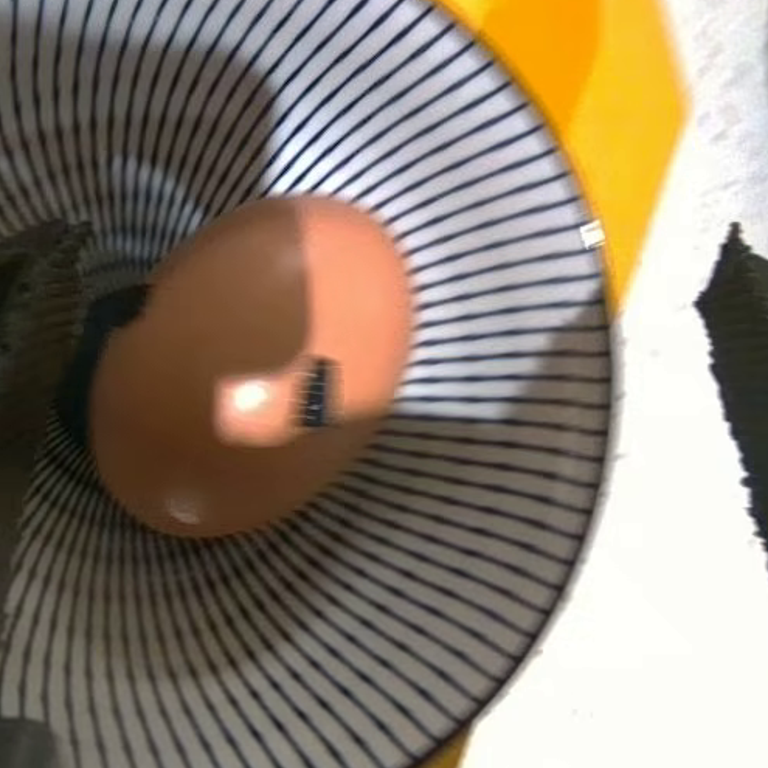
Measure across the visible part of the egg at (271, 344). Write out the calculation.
True size: about 5.6 cm
Edge pixels: (142, 524), (367, 212)
Size in the image = sqrt((367 - 142)^2 + (524 - 212)^2) = 385 px
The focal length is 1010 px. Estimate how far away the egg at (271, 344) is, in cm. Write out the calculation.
Depth = focal length * true size / size in the image = 1010 * 5.6 / 385 = 14.7 cm
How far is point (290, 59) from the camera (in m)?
0.139
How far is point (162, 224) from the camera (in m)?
0.158
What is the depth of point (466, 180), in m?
0.144
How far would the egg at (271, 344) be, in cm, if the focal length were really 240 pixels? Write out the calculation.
Depth = focal length * true size / size in the image = 240 * 5.6 / 385 = 3.5 cm
